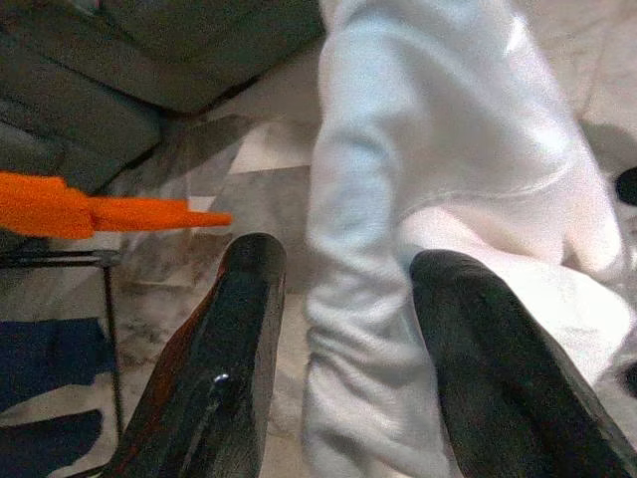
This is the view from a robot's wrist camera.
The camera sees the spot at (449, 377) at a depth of 7.2 centimeters.
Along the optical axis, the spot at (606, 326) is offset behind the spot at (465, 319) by 5.3 centimeters.
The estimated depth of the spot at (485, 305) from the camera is 6.7 centimeters.
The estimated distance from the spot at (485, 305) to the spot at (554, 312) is 6.5 centimeters.
